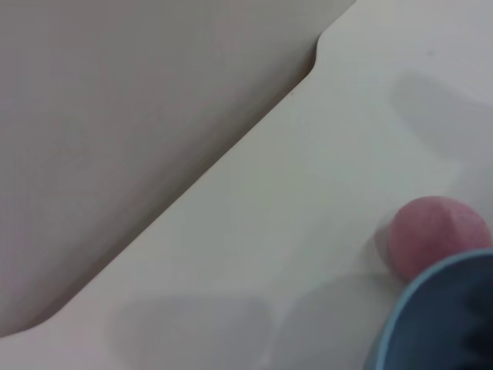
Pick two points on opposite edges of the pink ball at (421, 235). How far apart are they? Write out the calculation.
Actual size ~ 6.8 cm
Edge pixels: (379, 254), (477, 212)
Size in the image = sqrt((477 - 379)**2 + (254 - 212)**2) = 107 px
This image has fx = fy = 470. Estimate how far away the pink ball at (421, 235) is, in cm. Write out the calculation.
Depth = focal length * actual size / size in the image = 470 * 6.8 / 107 = 29.9 cm
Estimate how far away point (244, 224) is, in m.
0.35
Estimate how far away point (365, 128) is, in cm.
39.4
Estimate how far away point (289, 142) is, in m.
0.39
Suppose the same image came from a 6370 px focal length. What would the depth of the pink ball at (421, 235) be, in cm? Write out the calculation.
Depth = focal length * actual size / size in the image = 6370 * 6.8 / 107 = 404.8 cm
